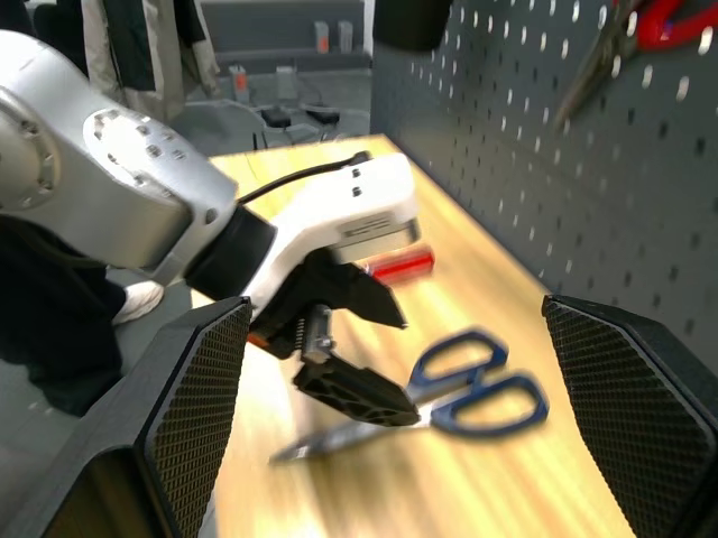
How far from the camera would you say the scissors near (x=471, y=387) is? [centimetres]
29.6 cm

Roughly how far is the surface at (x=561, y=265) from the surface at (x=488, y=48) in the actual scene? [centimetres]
19.9 cm

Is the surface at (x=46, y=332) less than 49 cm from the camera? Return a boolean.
False

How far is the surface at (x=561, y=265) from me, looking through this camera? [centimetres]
35.2 cm

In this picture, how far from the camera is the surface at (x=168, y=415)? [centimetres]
6.3 cm

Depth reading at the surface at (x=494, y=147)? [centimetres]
40.6 cm

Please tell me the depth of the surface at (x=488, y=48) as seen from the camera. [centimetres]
38.3 cm

